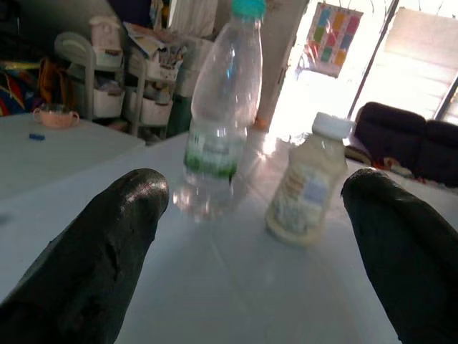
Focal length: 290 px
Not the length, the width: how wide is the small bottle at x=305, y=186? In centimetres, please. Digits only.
4.9

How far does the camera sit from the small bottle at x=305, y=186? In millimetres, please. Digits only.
266

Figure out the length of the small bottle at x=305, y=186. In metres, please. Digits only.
0.125

